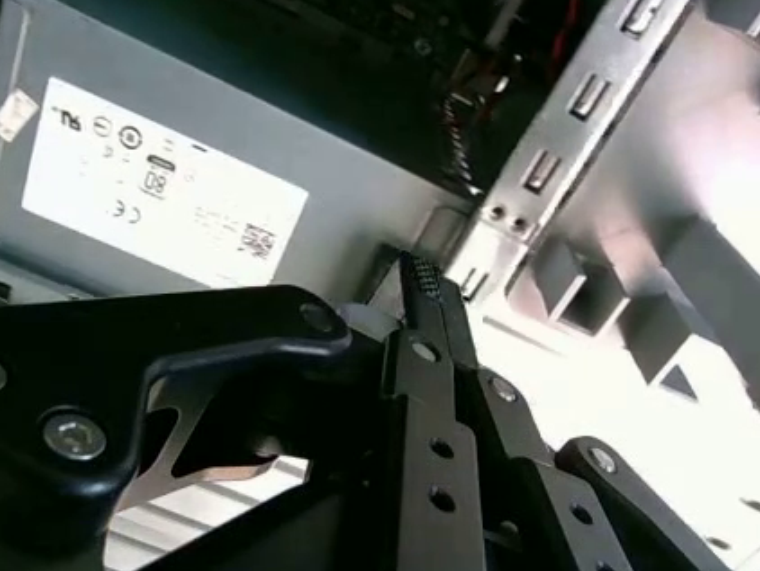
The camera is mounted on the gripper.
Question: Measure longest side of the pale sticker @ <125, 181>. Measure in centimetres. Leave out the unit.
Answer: 7.8

